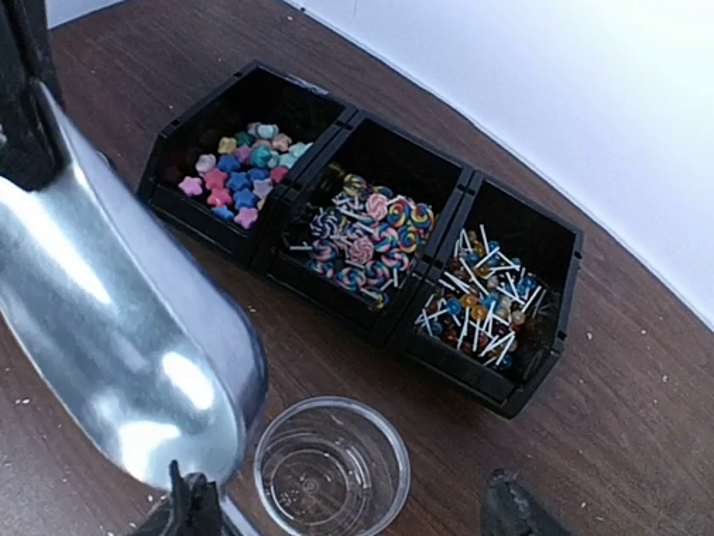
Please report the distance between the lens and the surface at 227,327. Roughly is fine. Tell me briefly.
Approximately 10 cm.
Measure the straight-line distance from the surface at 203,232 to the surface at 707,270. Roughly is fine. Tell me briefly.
Around 58 cm, point to point.
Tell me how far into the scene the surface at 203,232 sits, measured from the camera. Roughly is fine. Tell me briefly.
The surface at 203,232 sits about 37 cm away.
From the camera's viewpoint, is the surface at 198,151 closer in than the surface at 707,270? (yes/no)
yes
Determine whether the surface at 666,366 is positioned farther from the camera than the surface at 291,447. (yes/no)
yes
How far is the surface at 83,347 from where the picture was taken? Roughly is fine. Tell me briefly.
Approximately 11 cm.
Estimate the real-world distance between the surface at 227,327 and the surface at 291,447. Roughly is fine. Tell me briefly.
It comes to 26 cm.
